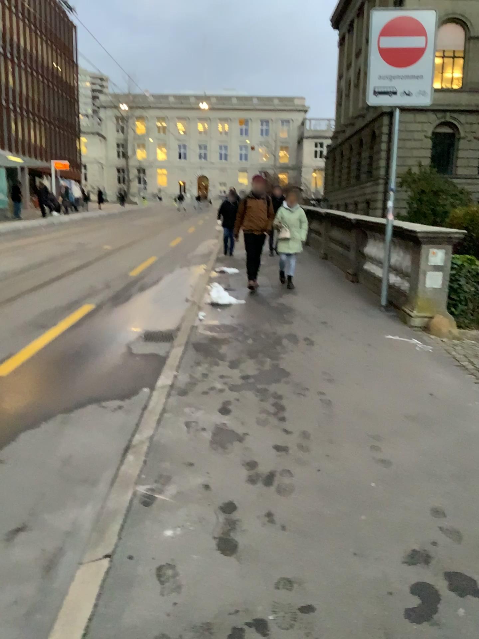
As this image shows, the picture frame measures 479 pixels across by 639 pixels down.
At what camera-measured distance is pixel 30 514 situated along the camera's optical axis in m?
2.69

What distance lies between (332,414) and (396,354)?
1597mm

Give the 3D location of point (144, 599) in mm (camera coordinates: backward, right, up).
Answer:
(-2018, -356, -1088)

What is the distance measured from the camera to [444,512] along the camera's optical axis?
8.27 ft

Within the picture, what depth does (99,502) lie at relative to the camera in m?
2.77

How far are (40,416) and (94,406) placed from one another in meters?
0.40

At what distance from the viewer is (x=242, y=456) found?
3098 mm

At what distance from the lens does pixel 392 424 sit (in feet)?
11.5

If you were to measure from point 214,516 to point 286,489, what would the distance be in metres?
0.43

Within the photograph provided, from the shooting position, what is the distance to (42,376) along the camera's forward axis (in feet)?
15.1

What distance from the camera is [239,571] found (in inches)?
84.7

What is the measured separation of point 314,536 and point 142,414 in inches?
72.7

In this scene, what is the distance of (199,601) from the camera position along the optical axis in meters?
2.00

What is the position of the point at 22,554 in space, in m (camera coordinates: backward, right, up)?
(-2.41, -0.98, -1.10)

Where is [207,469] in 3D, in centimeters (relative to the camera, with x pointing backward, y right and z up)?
(-297, -18, -88)

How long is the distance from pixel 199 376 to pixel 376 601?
8.70 feet

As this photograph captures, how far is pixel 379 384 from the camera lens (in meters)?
4.20
